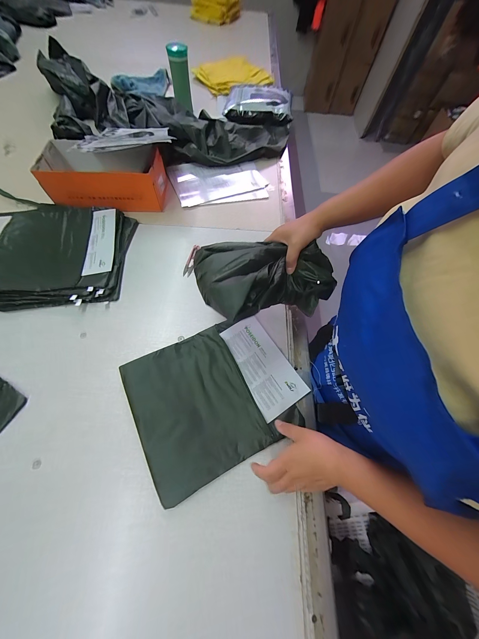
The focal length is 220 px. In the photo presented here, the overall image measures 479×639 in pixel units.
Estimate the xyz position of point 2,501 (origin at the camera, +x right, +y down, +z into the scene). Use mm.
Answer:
(-394, 303, 368)

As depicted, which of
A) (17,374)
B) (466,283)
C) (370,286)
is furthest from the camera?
(17,374)

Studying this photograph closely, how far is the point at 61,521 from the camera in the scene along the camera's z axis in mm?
363

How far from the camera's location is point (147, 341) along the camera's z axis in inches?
19.57

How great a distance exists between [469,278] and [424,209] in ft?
0.20

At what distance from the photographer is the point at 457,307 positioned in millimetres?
146

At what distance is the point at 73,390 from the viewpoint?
44.4 cm

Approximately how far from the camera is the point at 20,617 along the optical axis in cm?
31.7

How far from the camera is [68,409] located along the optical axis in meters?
0.43

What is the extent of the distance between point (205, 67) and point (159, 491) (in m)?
1.77

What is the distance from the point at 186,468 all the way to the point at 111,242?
1.891 ft

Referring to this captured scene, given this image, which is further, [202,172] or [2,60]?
[2,60]

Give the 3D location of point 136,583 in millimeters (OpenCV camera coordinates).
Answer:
(-156, 401, 336)

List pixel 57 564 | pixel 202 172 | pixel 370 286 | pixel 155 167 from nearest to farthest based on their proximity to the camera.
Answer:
pixel 370 286, pixel 57 564, pixel 155 167, pixel 202 172

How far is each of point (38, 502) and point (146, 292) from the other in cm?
43.0

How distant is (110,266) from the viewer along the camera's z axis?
563 mm

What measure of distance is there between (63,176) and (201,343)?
1.850 ft

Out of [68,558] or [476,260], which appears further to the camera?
[68,558]

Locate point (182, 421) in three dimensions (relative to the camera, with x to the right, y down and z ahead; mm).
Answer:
(-106, 191, 412)

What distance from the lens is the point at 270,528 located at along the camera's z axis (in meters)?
0.36

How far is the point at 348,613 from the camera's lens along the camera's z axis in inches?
33.60

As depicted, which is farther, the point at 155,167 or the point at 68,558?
the point at 155,167

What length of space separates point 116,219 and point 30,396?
18.71 inches
